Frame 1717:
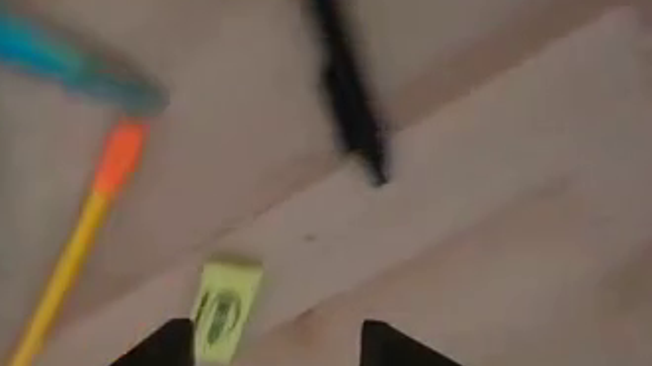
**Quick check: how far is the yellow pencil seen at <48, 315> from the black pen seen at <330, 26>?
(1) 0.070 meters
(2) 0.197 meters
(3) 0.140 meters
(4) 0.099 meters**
(3) 0.140 meters

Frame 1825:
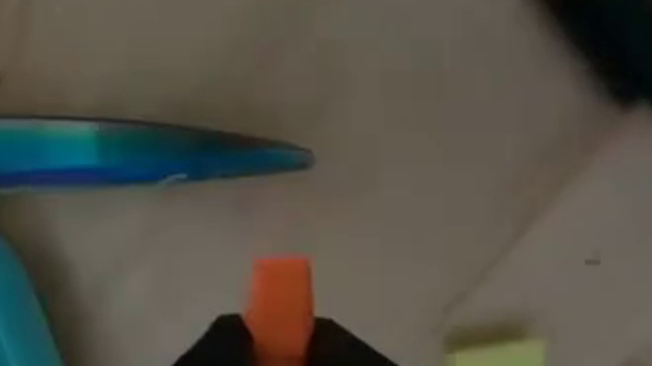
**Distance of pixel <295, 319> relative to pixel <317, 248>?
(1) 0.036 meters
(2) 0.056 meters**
(1) 0.036 meters

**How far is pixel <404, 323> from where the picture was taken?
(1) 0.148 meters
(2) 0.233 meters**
(1) 0.148 meters

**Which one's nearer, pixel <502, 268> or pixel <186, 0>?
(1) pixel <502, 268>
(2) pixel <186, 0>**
(2) pixel <186, 0>

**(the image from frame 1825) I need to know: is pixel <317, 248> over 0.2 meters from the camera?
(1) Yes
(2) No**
(2) No

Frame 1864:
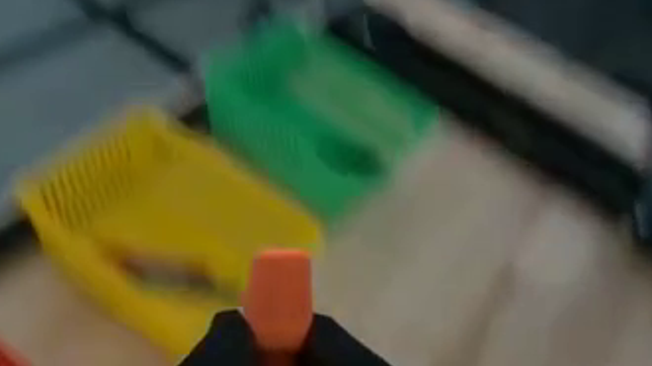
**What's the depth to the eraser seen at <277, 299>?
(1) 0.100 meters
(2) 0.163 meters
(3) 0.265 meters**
(1) 0.100 meters

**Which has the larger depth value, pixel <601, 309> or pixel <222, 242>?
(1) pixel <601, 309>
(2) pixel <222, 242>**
(1) pixel <601, 309>

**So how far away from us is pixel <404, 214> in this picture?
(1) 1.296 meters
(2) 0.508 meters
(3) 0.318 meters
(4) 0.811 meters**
(2) 0.508 meters

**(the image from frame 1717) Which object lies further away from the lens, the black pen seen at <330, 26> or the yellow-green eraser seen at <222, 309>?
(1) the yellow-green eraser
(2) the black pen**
(1) the yellow-green eraser

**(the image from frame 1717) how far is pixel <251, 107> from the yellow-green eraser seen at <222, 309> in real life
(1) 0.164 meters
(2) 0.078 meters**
(2) 0.078 meters

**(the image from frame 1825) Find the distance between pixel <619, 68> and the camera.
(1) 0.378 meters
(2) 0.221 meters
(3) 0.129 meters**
(3) 0.129 meters

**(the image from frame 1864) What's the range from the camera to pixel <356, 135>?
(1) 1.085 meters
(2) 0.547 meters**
(2) 0.547 meters

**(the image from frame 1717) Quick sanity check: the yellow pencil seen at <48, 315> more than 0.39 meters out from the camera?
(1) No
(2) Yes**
(1) No

